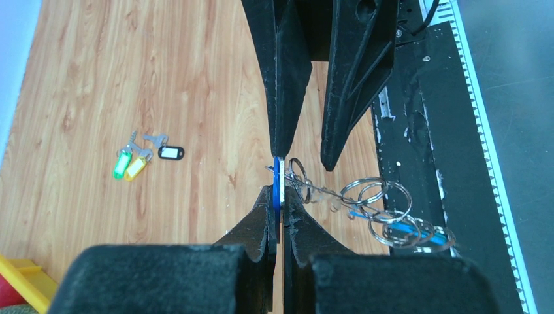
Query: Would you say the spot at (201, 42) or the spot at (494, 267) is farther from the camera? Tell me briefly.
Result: The spot at (201, 42).
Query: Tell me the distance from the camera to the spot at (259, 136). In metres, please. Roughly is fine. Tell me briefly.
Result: 0.42 meters.
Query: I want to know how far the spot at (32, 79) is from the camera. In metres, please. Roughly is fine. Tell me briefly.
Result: Around 0.60 meters.
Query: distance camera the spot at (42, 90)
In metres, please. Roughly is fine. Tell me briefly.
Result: Looks like 0.58 meters.
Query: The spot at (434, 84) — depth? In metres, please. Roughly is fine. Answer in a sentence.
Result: It's roughly 0.37 meters from the lens.
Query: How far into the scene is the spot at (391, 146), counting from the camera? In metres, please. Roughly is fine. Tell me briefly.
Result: Close to 0.36 meters.
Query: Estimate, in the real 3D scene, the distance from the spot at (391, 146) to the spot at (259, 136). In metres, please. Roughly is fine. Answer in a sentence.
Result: I'd say 0.18 meters.
